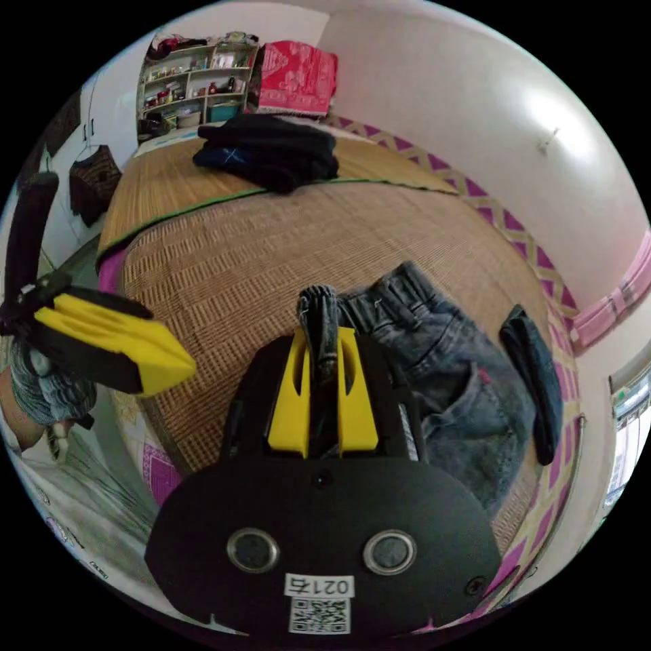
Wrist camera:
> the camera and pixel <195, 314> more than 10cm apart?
Yep.
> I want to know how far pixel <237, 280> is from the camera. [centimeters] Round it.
25cm.
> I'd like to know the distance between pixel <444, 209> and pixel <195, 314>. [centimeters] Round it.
102cm.
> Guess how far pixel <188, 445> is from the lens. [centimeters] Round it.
14cm.
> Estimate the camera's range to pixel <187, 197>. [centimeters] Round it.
30cm.
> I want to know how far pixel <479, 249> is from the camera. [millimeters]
593mm.
